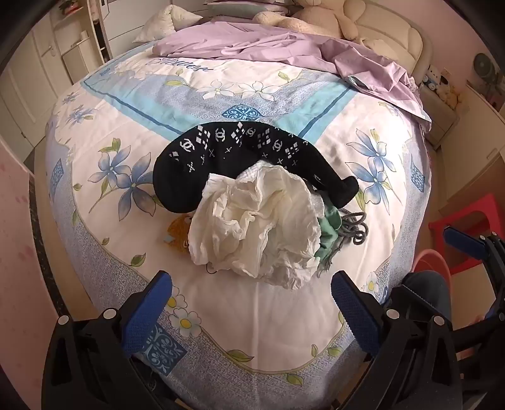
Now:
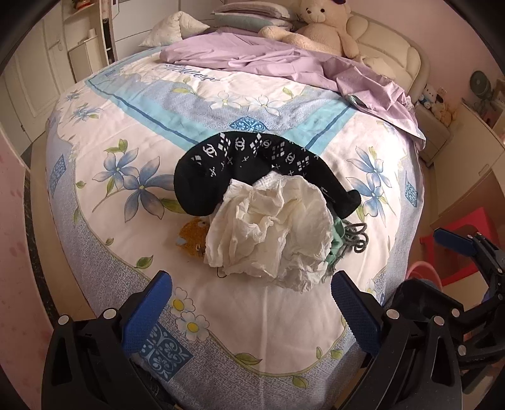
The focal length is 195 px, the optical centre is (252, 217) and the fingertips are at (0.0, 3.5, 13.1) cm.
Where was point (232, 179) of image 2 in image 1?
[210, 174]
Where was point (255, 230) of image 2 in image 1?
[234, 227]
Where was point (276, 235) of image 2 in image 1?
[258, 231]
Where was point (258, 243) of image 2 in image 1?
[239, 240]
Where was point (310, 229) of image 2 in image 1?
[295, 224]
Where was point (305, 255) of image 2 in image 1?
[291, 252]
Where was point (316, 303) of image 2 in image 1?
[311, 300]
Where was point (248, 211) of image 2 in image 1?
[228, 207]
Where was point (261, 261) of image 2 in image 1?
[242, 260]
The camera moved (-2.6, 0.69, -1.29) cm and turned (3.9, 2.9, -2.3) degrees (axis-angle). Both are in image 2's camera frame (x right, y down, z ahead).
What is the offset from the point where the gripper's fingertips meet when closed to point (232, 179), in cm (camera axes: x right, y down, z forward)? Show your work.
Match in image 1: (210, 174)
Lens distortion: small
Corrected for the turn = (210, 174) rotated by (-3.9, -2.9, 2.3) degrees = (202, 185)
Shift in x = 202 - 232 = -30 px
Pixels from centre = 202 - 252 = -50 px
Depth = (focal length × move right - pixels from centre × move ahead) / shift = (195 × (-2.6) - (-50) × (-1.29)) / (-30) = (-507 - 64.5) / (-30) = -571.5 / (-30) = 19.1 cm
Right of the camera = (x - centre x) × depth / focal length = (232 - 252) × 19.1 / 195 = -2.0 cm
Down from the camera = (y - centre y) × depth / focal length = (179 - 217) × 19.1 / 195 = -3.7 cm
From the fingertips = (right, down, depth) - fingertips = (-2.0, -3.7, 19.1) - (0.0, 3.5, 13.1) = (-2.0, -7.2, 6.0) cm
Between the fingers? no
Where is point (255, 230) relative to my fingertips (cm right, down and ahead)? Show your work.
Match in image 1: (234, 227)
Lens distortion: small
Corrected for the turn = (234, 227) rotated by (-3.9, -2.9, 2.3) degrees = (223, 240)
Shift in x = 223 - 255 = -32 px
Pixels from centre = 223 - 252 = -29 px
Depth = (focal length × move right - pixels from centre × move ahead) / shift = (195 × (-2.6) - (-29) × (-1.29)) / (-32) = (-507 - 37.41) / (-32) = -544.41 / (-32) = 17.0 cm
Right of the camera = (x - centre x) × depth / focal length = (255 - 252) × 17.0 / 195 = 0.3 cm
Down from the camera = (y - centre y) × depth / focal length = (230 - 217) × 17.0 / 195 = 1.1 cm
From the fingertips = (right, down, depth) - fingertips = (0.3, 1.1, 17.0) - (0.0, 3.5, 13.1) = (0.3, -2.4, 3.9) cm
Between the fingers? no
